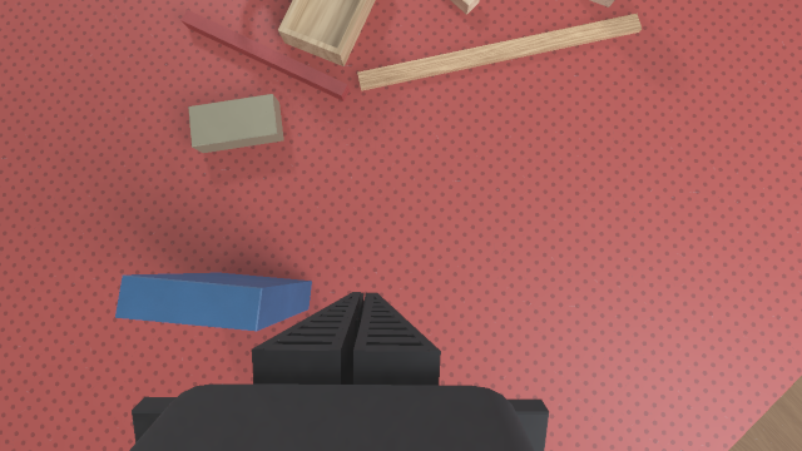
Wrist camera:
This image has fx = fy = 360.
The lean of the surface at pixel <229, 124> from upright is 90 degrees.
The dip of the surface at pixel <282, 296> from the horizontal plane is 90 degrees.
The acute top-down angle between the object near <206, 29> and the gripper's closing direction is 25 degrees.
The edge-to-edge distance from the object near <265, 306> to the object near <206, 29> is 17.9 cm.
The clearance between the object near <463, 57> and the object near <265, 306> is 19.4 cm.
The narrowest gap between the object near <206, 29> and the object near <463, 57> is 1.1 cm.
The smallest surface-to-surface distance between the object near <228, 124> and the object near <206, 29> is 2.9 cm.
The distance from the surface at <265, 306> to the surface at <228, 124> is 19.7 cm.
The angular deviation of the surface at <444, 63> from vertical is 89 degrees.
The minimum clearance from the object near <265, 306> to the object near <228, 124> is 11.9 cm.
